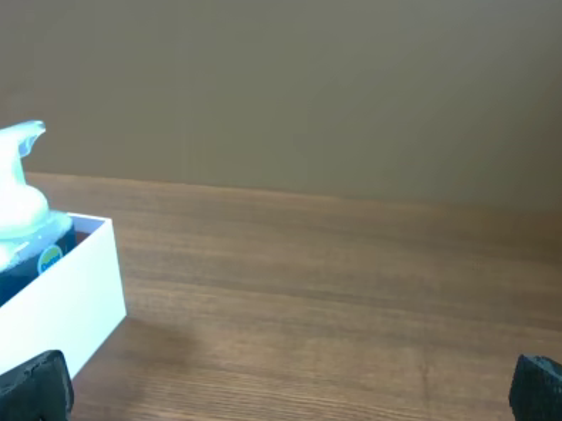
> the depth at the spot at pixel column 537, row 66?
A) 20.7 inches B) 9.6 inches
A) 20.7 inches
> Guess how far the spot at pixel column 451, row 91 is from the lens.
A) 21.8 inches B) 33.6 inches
A) 21.8 inches
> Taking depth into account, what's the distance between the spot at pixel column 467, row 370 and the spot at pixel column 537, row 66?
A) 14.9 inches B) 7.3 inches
A) 14.9 inches
